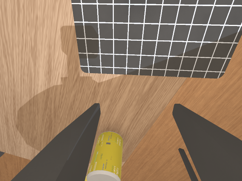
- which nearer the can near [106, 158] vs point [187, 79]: the can near [106, 158]
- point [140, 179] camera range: 189.8 cm
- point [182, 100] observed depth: 116.7 cm
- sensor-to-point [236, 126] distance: 127.2 cm
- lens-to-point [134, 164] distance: 171.3 cm
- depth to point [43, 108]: 30.1 cm
